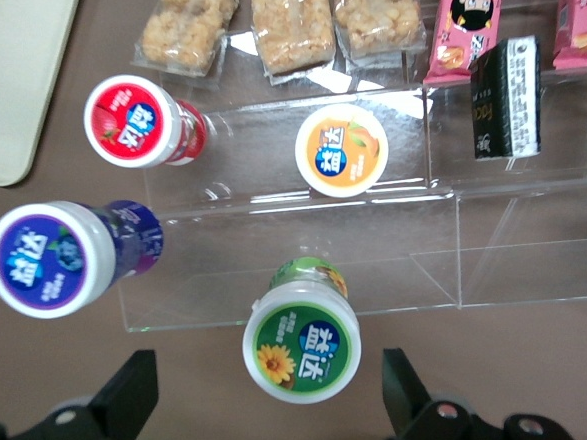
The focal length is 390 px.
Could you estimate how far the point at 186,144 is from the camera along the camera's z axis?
10.84 inches

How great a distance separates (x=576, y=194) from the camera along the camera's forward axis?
37.8 cm

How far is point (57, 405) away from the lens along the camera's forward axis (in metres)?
0.446

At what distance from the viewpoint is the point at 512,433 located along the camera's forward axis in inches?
3.43

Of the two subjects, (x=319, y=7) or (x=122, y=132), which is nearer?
(x=122, y=132)

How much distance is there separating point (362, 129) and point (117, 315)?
13.87 inches

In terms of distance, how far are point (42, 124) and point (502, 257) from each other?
19.64 inches

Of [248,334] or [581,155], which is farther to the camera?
[581,155]

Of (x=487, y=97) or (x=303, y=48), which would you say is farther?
(x=303, y=48)

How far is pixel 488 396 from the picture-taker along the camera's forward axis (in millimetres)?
409

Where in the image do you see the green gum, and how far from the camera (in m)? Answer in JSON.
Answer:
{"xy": [302, 344], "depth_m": 0.174}

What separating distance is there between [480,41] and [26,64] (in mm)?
441

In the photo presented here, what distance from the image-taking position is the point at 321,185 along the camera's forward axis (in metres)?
0.229

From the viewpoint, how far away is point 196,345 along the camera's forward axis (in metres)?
0.426

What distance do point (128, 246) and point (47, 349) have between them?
0.325m

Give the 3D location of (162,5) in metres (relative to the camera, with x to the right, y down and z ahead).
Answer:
(-0.121, -0.198, 0.354)

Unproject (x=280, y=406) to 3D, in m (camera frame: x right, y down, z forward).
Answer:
(-0.014, 0.208, 0.427)

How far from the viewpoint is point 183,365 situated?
0.430 meters
